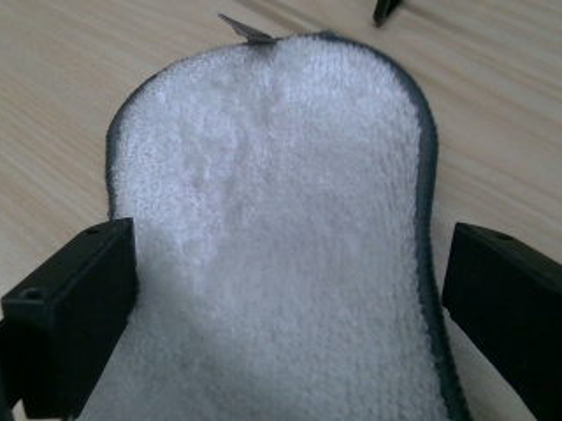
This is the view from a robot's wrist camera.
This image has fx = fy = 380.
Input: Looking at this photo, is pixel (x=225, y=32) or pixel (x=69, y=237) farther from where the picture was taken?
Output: pixel (x=225, y=32)
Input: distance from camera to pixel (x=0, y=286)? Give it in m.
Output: 0.108
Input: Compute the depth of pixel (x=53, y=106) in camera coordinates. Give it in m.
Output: 0.133
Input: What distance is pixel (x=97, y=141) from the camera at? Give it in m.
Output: 0.128
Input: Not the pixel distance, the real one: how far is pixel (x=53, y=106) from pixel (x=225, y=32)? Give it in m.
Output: 0.070
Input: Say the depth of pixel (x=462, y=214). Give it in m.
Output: 0.123
